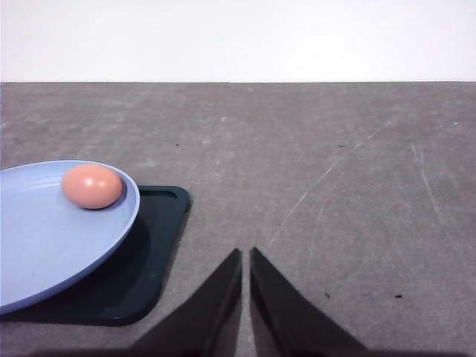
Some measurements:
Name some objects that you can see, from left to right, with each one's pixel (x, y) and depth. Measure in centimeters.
light blue plate: [49, 243], 29.4 cm
orange egg-shaped object: [92, 186], 31.4 cm
black tray: [125, 288], 25.7 cm

